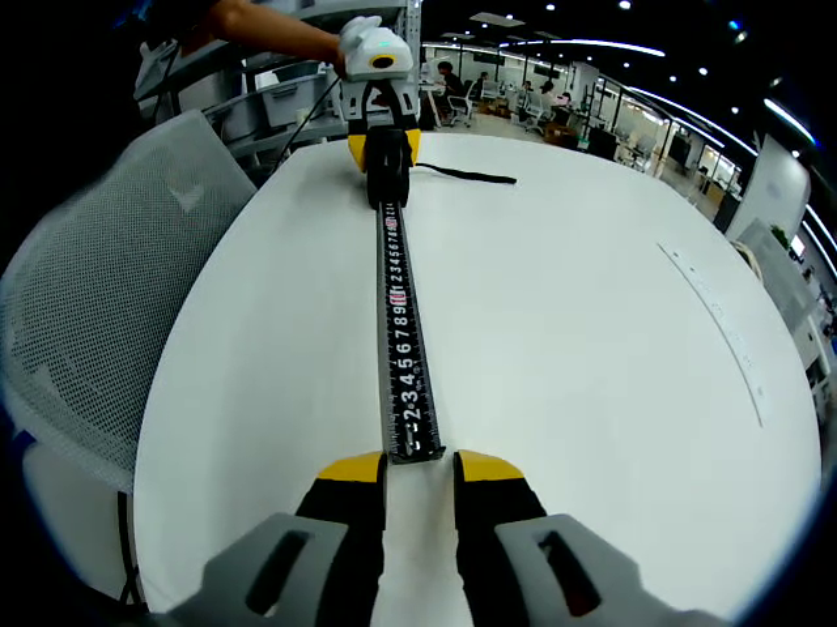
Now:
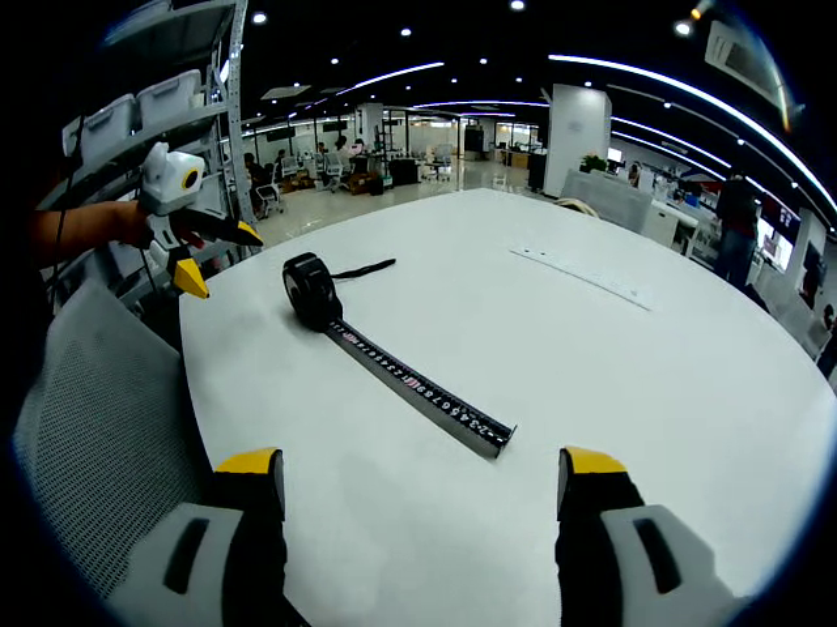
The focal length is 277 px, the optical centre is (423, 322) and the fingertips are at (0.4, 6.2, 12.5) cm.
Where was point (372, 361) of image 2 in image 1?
[385, 253]
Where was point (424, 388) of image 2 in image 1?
[403, 311]
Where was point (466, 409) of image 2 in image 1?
[419, 370]
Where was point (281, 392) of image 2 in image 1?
[291, 247]
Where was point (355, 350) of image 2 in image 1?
[381, 236]
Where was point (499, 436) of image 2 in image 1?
[421, 443]
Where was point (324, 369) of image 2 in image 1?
[348, 244]
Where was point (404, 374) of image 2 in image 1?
[401, 283]
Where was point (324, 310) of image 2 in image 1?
[387, 186]
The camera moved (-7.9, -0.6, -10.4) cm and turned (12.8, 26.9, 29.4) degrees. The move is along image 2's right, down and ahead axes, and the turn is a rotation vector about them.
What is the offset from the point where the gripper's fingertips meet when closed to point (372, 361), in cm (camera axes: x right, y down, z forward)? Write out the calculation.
Same point in image 1: (385, 253)
Lens distortion: small
Without the rotation = (385, 253) rotated by (-12.8, -26.9, -29.4) degrees = (219, 377)
Parallax in x = 219 - 372 = -153 px
Pixels from centre = 219 - 423 = -204 px
Depth = (focal length × move right - pixels from centre × move ahead) / parallax = (277 × (-7.9) - (-204) × (-10.4)) / (-153) = (-2188.3 - 2121.6) / (-153) = -4309.9 / (-153) = 28.2 cm
Right of the camera = (x - centre x) × depth / focal length = (372 - 423) × 28.2 / 277 = -5.2 cm
Down from the camera = (y - centre y) × depth / focal length = (361 - 322) × 28.2 / 277 = 4.0 cm
Offset = (right, down, depth) - fingertips = (-5.2, 4.0, 28.2) - (0.4, 6.2, 12.5) = (-5.6, -2.2, 15.7) cm
Would closing now pinch that exact spot? no
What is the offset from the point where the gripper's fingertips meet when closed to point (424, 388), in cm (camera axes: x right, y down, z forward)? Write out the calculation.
Same point in image 1: (403, 311)
Lens distortion: small
Without the rotation = (403, 311) rotated by (-12.8, -26.9, -29.4) degrees = (274, 426)
Parallax in x = 274 - 424 = -150 px
Pixels from centre = 274 - 423 = -149 px
Depth = (focal length × move right - pixels from centre × move ahead) / parallax = (277 × (-7.9) - (-149) × (-10.4)) / (-150) = (-2188.3 - 1549.6) / (-150) = -3737.9 / (-150) = 24.9 cm
Right of the camera = (x - centre x) × depth / focal length = (424 - 423) × 24.9 / 277 = 0.1 cm
Down from the camera = (y - centre y) × depth / focal length = (388 - 322) × 24.9 / 277 = 5.9 cm
Offset = (right, down, depth) - fingertips = (0.1, 5.9, 24.9) - (0.4, 6.2, 12.5) = (-0.3, -0.3, 12.4) cm
Would closing now pinch that exact spot? no
